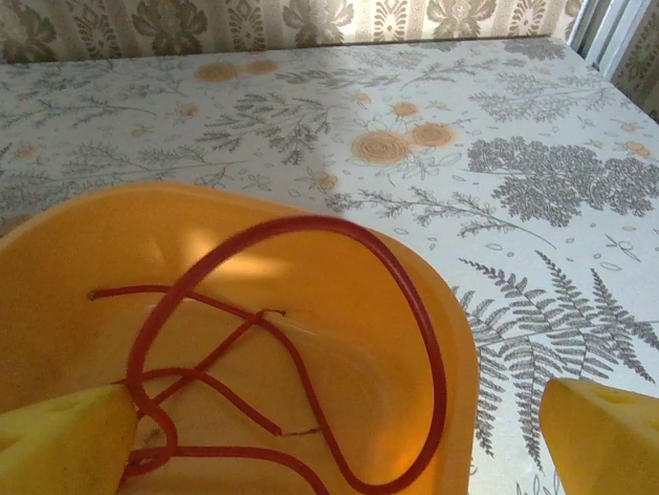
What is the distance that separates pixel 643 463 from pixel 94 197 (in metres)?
0.17

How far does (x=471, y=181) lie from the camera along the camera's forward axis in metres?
0.26

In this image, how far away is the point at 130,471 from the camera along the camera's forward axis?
0.480 ft

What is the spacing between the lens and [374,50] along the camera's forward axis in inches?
15.45

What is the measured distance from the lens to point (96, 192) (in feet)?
0.51

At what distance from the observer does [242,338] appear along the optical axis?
0.18 m

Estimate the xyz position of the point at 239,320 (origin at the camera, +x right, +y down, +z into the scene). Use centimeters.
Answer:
(-4.1, 3.4, 18.9)

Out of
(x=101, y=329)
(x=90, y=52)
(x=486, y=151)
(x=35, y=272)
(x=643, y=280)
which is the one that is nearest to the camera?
(x=35, y=272)

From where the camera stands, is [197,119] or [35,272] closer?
[35,272]

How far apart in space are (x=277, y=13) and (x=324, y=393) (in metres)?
0.36

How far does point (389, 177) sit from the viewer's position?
0.26 metres

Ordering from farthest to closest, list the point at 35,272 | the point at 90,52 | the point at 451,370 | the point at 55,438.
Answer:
the point at 90,52, the point at 35,272, the point at 451,370, the point at 55,438

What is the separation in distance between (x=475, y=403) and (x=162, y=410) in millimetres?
121

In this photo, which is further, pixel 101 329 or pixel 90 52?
pixel 90 52

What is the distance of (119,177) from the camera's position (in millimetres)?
269

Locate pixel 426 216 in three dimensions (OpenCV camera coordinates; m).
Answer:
(0.057, -0.018, 0.241)

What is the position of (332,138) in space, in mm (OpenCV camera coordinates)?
(2, -78, 295)

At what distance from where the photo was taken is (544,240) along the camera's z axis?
0.741 feet

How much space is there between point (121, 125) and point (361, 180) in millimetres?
193

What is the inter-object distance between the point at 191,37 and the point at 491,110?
291 millimetres

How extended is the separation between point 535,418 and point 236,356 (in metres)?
0.13

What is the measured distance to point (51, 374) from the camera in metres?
0.17

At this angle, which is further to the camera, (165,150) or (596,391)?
(165,150)
